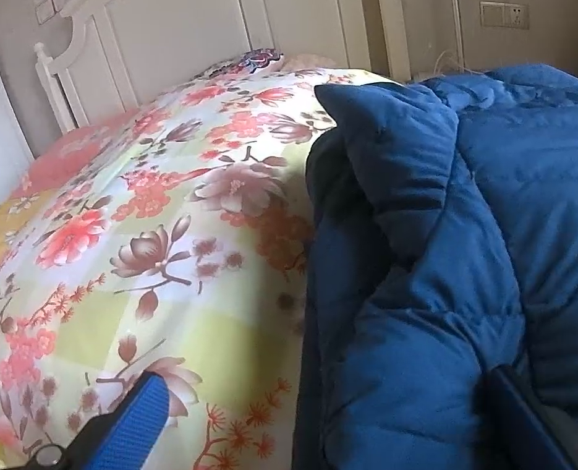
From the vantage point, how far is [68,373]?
0.689 feet

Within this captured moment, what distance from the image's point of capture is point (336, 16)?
1086 millimetres

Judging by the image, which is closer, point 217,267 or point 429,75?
point 217,267

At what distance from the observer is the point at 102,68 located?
53.11 inches

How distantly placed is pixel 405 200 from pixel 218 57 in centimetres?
130.5

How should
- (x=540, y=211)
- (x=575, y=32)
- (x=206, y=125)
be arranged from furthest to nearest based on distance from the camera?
(x=575, y=32) → (x=206, y=125) → (x=540, y=211)

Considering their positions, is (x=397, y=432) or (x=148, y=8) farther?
(x=148, y=8)

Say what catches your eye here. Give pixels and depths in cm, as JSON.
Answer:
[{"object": "floral bed cover", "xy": [154, 244], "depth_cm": 27.5}, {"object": "blue quilted puffer jacket", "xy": [544, 256], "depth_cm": 11.0}, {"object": "white headboard", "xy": [204, 3], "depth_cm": 113.1}]

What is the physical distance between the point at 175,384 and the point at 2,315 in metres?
0.207

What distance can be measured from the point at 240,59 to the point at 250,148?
85.2 centimetres

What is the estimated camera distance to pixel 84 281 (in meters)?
0.264

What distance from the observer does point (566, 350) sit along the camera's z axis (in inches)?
3.58

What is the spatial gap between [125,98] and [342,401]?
1616 millimetres

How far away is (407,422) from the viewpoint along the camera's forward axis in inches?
3.39

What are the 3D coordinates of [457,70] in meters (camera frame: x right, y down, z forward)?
(0.544, -0.563, 1.106)

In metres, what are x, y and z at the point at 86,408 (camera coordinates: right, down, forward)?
(-0.127, 0.101, 0.193)

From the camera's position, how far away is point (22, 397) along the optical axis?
204 millimetres

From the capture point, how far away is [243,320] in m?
0.225
